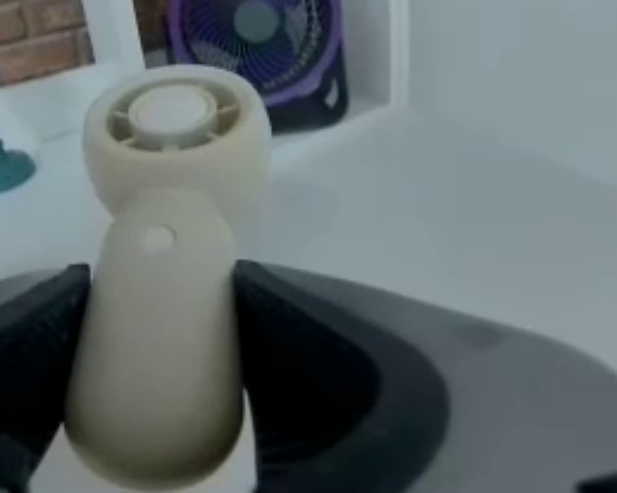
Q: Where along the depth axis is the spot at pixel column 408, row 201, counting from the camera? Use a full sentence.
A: The spot at pixel column 408, row 201 lies at roughly 29.9cm from the camera.
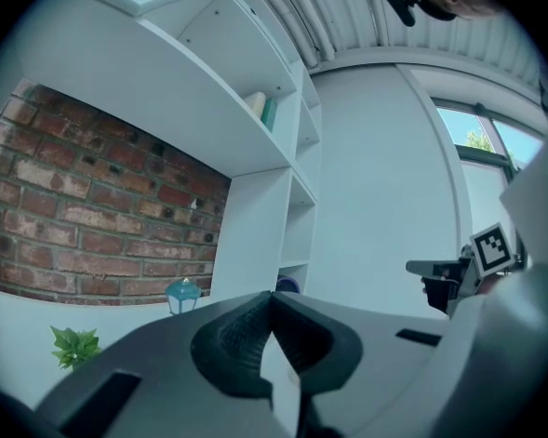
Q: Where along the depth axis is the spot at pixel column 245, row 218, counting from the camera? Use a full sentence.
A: The spot at pixel column 245, row 218 lies at roughly 40.2cm from the camera.
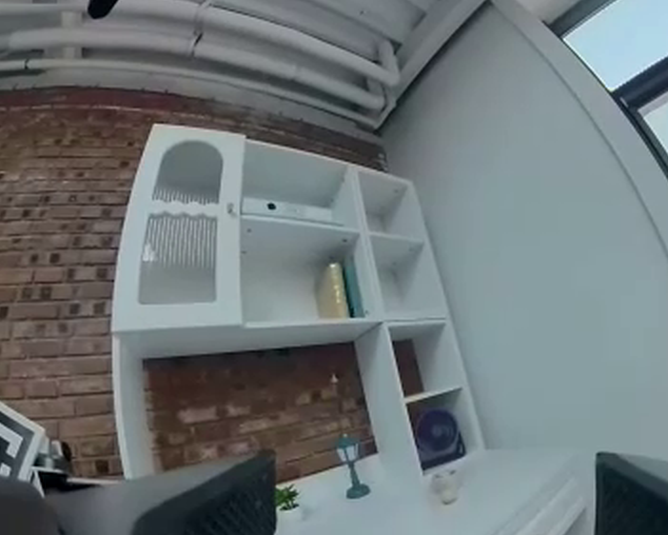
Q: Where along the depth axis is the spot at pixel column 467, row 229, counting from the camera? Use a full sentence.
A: The spot at pixel column 467, row 229 lies at roughly 110.3cm from the camera.
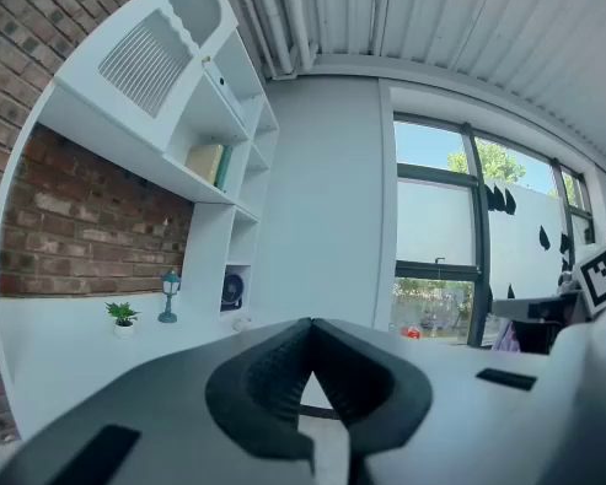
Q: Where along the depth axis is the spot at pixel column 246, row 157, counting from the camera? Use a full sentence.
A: The spot at pixel column 246, row 157 lies at roughly 79.4cm from the camera.
